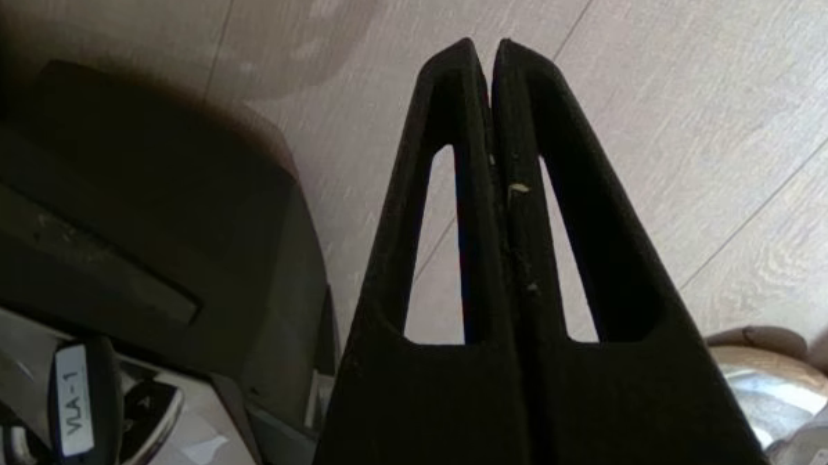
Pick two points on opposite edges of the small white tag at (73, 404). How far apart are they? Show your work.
Actual span ≈ 4.0 cm
Opposite edges: (69, 348), (78, 454)
Apparent span = √((78 − 69)² + (454 − 348)²) = 106 px
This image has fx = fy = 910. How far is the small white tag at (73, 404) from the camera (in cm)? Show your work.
Depth = focal length × actual span / apparent span = 910 × 4.0 / 106 = 34.3 cm
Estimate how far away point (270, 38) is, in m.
0.564
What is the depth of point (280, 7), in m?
0.549
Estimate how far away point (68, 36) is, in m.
0.572
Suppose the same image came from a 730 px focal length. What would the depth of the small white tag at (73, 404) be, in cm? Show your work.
Depth = focal length × actual span / apparent span = 730 × 4.0 / 106 = 27.5 cm
